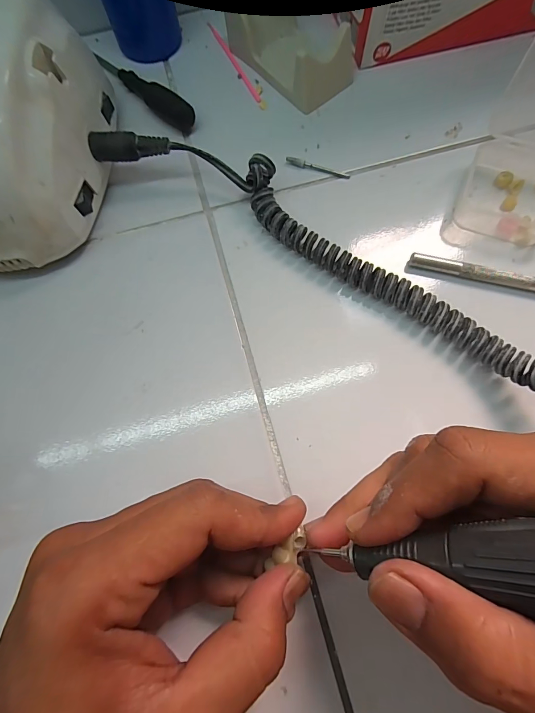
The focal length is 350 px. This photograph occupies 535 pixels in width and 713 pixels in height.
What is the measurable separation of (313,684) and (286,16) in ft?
1.35

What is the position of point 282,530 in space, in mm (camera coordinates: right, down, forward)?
(6, 70, 141)

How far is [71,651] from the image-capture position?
0.10m

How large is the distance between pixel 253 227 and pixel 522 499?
0.20m

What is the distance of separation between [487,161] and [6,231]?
28.6cm

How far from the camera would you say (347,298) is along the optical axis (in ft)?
0.69

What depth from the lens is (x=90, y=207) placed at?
0.21m

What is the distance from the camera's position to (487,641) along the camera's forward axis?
9.1cm

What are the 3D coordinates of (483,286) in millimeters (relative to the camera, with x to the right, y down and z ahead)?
(128, -42, 208)

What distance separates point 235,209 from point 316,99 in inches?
3.98

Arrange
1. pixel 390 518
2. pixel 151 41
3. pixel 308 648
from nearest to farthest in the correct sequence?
pixel 390 518 → pixel 308 648 → pixel 151 41

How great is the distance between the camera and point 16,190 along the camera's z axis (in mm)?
178

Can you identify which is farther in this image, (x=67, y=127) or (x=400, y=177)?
(x=400, y=177)

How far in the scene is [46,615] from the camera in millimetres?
101

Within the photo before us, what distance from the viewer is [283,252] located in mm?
220

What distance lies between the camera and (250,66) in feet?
0.86

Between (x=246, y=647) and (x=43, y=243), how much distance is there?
0.719 ft

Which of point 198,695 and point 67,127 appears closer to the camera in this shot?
point 198,695

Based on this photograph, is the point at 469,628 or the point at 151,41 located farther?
the point at 151,41

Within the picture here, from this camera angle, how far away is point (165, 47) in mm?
267

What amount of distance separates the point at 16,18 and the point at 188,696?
29.9 cm

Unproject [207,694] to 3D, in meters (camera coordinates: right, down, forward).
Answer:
(-0.019, 0.109, 0.113)

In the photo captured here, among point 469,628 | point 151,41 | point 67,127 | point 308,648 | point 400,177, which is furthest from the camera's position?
point 151,41
